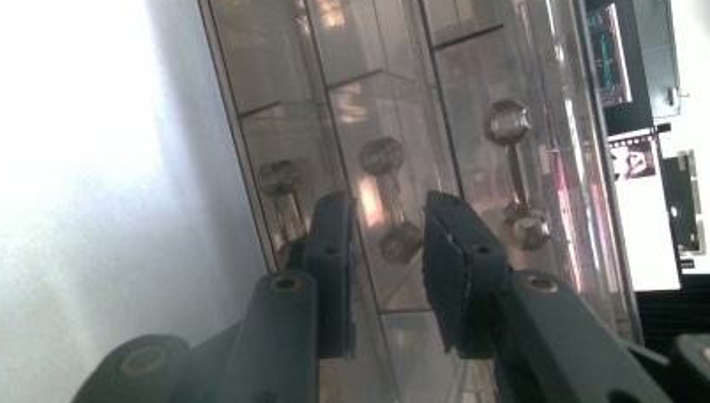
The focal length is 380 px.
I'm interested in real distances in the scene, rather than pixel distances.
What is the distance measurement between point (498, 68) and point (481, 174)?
0.027 m

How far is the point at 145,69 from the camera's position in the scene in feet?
0.336

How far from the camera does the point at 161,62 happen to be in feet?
0.351

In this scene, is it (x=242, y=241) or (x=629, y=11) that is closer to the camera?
(x=242, y=241)

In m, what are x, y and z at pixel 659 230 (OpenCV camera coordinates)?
(1.145, 0.110, 1.433)

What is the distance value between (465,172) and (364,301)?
42 mm

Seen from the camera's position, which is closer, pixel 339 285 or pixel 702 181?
pixel 339 285

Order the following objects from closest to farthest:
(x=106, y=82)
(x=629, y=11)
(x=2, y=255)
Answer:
(x=2, y=255), (x=106, y=82), (x=629, y=11)

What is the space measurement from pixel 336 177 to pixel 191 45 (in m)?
0.066

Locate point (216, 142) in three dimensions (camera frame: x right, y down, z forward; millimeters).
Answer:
(-42, -18, 116)

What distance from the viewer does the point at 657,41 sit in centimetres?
235.5

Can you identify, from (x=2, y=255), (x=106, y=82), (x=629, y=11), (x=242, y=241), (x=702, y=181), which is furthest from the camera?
(x=702, y=181)

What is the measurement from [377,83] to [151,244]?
69mm

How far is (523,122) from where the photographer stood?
83 millimetres

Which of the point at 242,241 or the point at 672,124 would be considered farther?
the point at 672,124

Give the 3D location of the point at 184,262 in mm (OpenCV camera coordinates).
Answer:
(-46, 17, 104)

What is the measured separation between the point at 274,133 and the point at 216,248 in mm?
40

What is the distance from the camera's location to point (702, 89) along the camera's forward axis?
2.409 metres

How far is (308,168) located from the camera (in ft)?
0.327

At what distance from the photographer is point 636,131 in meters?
1.446

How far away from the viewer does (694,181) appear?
2.497m

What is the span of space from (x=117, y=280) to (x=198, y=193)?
1.29 inches

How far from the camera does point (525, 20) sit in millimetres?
88
